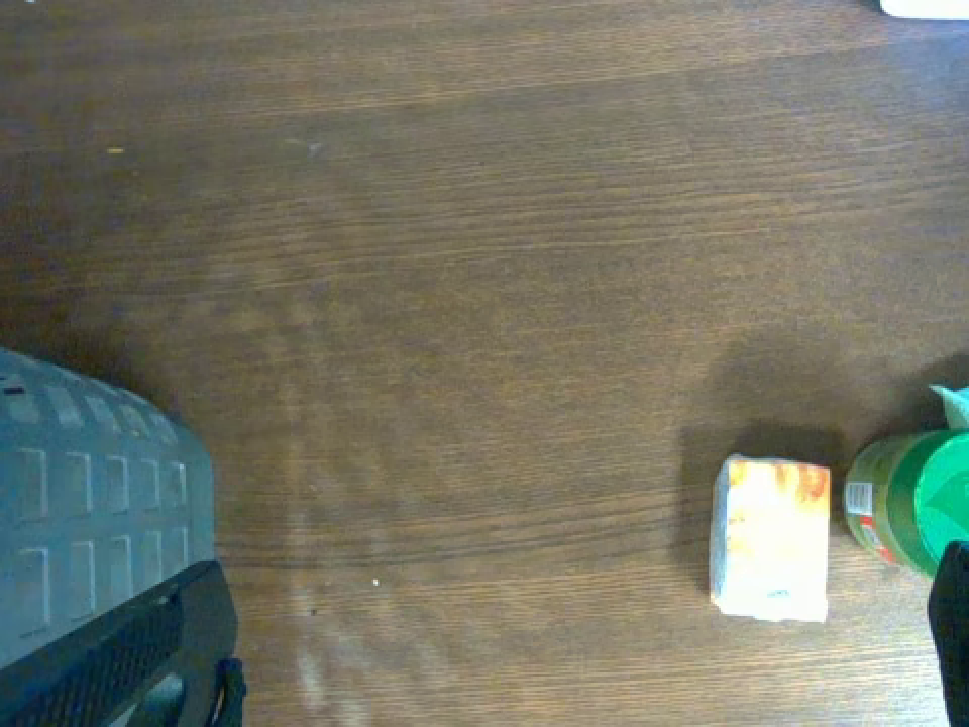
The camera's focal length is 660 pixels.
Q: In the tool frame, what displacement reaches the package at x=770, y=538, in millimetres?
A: right 98 millimetres, down 142 millimetres, forward 177 millimetres
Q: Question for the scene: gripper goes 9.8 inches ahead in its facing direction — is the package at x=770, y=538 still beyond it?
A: no
